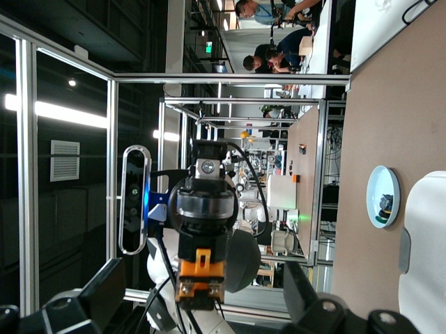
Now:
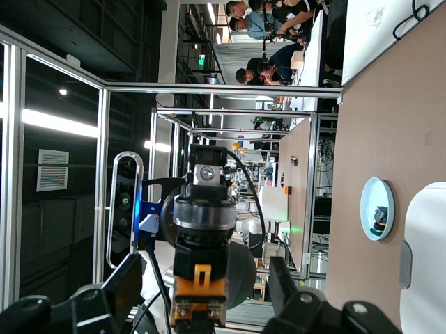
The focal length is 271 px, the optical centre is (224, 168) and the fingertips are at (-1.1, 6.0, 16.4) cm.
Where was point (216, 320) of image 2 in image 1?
[216, 297]
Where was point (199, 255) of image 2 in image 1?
[200, 241]
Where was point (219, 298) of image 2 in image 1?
[218, 278]
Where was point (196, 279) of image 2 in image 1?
[198, 262]
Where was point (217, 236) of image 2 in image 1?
[216, 224]
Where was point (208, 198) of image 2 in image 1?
[208, 190]
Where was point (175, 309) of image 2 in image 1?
[180, 288]
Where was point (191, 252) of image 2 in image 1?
[193, 238]
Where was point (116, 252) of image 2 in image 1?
[127, 239]
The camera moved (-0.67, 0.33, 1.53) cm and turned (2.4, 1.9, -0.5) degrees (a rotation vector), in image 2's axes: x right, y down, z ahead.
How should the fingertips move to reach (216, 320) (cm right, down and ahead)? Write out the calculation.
Match in image 1: (216, 297)
Lens distortion: small
With the camera's turn undone = (216, 297) rotated by (-2.4, -1.9, 0.5) degrees = (206, 311)
Parallax in x = 206 − 216 = -10 px
Pixels from centre = 206 − 224 = -18 px
Depth = (focal length × move right − pixels from centre × move ahead) / parallax = (271 × (-0.67) − (-18) × 1.53) / (-10) = (-181.57 − (-27.54)) / (-10) = -154.03 / (-10) = 15.4 cm
Right of the camera ≈ -0.5 cm
Down from the camera ≈ 8.8 cm
Offset = (right, down, depth) − fingertips = (-0.5, 8.8, 15.4) − (-1.1, 6.0, 16.4) = (0.6, 2.8, -1.0) cm
Between the fingers? no
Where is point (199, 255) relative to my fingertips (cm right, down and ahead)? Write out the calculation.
Match in image 1: (200, 241)
Lens distortion: small
With the camera's turn undone = (200, 241) rotated by (-2.4, -1.9, 0.5) degrees = (190, 253)
Parallax in x = 190 − 199 = -9 px, too small to triangulate
Depth ≈ 15.8 cm
Right of the camera = (x − centre x) × depth / focal length = (199 − 224) × 15.8 / 271 = -1.5 cm
Down from the camera = (y − centre y) × depth / focal length = (255 − 168) × 15.8 / 271 = 5.1 cm
Offset = (right, down, depth) − fingertips = (-1.5, 5.1, 15.8) − (-1.1, 6.0, 16.4) = (-0.4, -0.9, -0.6) cm
Between the fingers? yes
